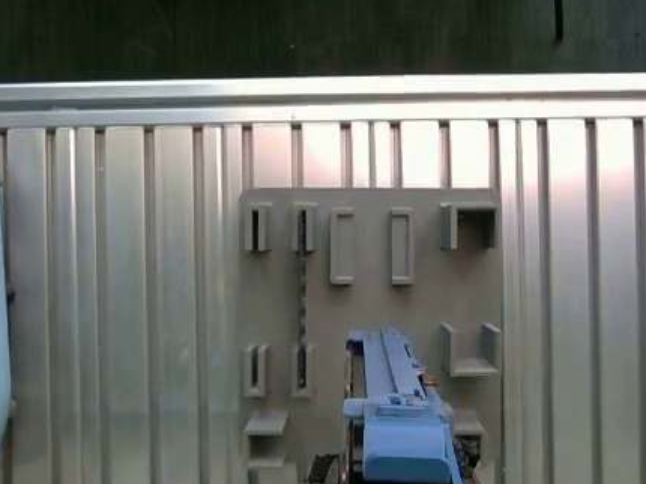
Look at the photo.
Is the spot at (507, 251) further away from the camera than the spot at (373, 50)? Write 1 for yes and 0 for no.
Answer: 0
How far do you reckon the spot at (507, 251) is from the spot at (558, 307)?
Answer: about 0.061m
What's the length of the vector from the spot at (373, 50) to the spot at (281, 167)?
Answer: about 0.894m
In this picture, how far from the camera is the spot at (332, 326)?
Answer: about 0.469m
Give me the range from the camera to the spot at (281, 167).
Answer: about 0.477m
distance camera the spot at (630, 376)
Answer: about 0.470m
